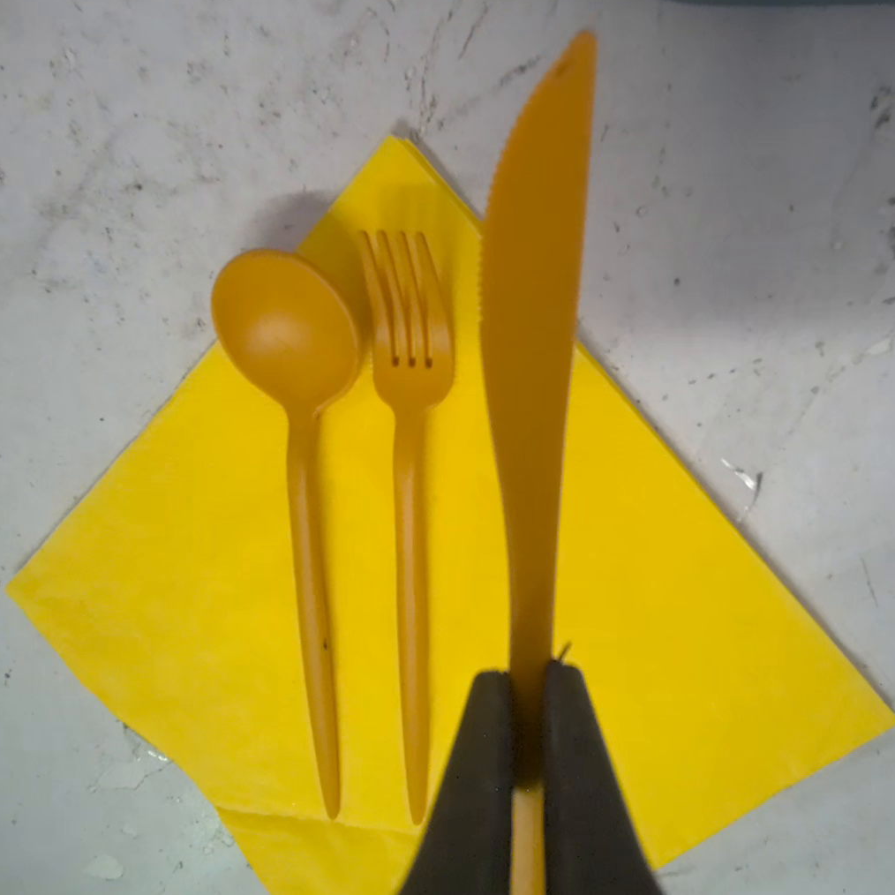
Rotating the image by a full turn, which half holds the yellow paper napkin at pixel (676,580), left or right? right
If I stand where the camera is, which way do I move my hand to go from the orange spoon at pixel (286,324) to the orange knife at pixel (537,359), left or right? right
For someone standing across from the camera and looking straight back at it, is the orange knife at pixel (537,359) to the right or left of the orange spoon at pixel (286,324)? left
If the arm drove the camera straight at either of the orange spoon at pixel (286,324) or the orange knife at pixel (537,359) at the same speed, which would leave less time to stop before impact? the orange knife
